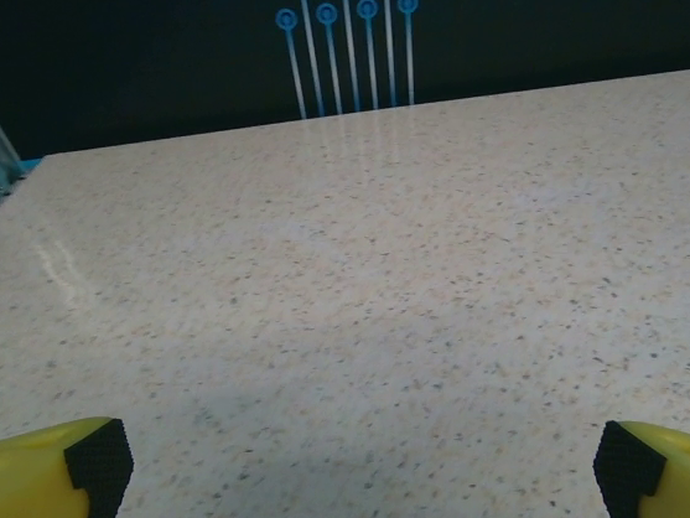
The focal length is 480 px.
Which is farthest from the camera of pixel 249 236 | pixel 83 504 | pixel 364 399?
pixel 249 236

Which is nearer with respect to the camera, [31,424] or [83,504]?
[83,504]

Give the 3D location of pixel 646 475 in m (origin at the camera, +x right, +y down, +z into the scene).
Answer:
(0.050, 0.036, 0.077)

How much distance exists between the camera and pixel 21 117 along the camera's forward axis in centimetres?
49.4

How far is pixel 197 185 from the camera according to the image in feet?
1.315

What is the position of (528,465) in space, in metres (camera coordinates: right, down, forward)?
(0.074, 0.083, 0.190)

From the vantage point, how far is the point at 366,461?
0.200m

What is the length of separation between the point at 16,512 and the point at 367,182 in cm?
32.5

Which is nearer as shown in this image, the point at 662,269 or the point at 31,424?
the point at 31,424

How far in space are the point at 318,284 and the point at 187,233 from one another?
0.392 ft

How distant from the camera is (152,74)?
1.552 feet

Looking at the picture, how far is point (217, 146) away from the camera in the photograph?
453 mm

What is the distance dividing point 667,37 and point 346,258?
0.420m

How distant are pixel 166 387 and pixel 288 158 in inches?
9.25

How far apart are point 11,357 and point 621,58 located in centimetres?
57.4

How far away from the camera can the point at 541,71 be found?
0.485 metres

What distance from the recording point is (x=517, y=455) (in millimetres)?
193

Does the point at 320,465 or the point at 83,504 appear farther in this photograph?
the point at 320,465

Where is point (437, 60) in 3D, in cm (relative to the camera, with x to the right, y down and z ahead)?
(9.1, -19.4, 47.3)

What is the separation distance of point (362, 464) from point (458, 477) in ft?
0.130

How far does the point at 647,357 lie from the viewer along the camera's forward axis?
0.723 feet

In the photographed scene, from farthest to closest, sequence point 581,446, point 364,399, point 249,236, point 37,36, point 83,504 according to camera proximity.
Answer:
point 37,36 → point 249,236 → point 364,399 → point 581,446 → point 83,504

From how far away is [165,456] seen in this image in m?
0.214
